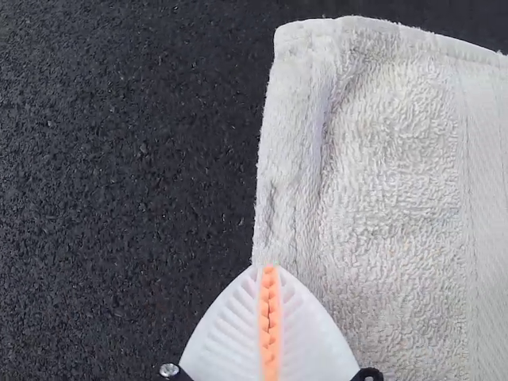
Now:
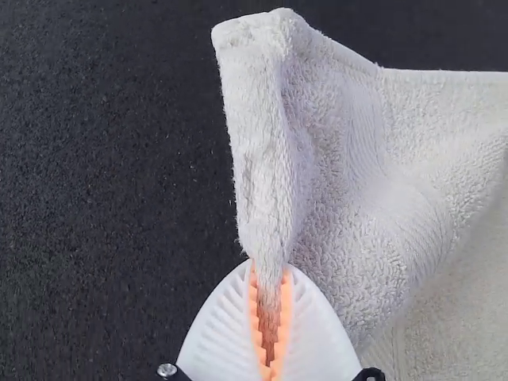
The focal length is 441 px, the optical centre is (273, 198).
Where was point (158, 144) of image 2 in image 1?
[227, 237]
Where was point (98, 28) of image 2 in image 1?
[135, 36]
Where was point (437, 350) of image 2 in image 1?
out of view
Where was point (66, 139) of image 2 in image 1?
[83, 212]
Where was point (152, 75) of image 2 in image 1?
[218, 121]
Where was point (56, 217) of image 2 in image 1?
[72, 331]
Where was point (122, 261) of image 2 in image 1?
out of view
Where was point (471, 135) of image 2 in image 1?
out of view
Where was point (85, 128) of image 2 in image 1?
[112, 198]
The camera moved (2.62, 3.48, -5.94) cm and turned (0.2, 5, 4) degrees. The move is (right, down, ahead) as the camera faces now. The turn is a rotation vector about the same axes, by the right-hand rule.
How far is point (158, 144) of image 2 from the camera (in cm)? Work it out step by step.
Match in image 1: (227, 237)
Lens distortion: too large to triangulate
Estimated depth ≈ 17.7 cm
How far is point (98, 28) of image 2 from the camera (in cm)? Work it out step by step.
Match in image 1: (135, 36)
Lens distortion: too large to triangulate
Estimated depth ≈ 19.1 cm
